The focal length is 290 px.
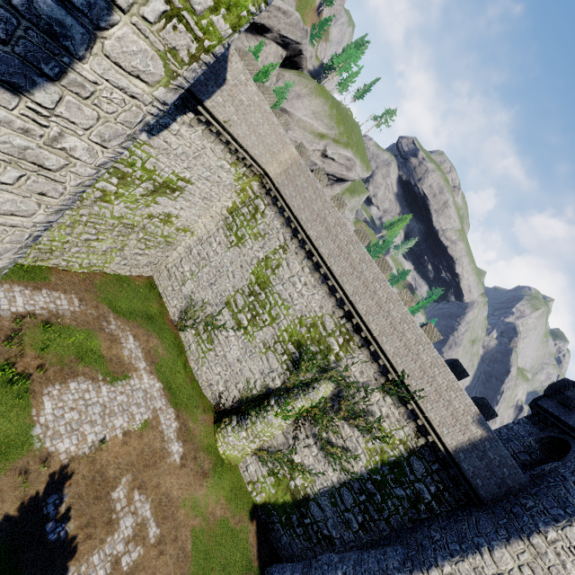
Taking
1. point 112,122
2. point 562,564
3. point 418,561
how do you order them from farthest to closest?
1. point 418,561
2. point 562,564
3. point 112,122

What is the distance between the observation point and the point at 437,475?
16953 millimetres

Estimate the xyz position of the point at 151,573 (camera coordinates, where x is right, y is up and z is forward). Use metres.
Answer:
(-6.44, -13.53, 13.59)

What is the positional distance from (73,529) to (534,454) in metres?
25.3

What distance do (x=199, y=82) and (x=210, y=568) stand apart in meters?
25.4

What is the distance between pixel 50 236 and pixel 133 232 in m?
4.69

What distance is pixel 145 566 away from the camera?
1353cm

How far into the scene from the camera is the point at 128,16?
3955 millimetres

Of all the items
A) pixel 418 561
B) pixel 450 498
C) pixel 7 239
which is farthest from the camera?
pixel 450 498

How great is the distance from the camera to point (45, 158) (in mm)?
4977

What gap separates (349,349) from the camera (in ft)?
62.7

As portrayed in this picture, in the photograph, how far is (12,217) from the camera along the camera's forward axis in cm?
560

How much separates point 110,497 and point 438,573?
16443mm

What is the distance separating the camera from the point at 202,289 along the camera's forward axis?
23297mm

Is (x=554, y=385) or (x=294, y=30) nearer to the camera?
(x=554, y=385)

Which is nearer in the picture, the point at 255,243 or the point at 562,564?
the point at 562,564

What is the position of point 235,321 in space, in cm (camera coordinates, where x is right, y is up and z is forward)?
(-397, -259, 2209)

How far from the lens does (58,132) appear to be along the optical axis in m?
4.74

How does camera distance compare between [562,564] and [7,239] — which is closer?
[7,239]

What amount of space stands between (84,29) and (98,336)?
1724 centimetres

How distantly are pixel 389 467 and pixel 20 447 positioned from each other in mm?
18926

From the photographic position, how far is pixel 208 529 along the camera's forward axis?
56.7 ft

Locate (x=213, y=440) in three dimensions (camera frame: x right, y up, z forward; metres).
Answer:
(-5.25, -10.85, 20.36)
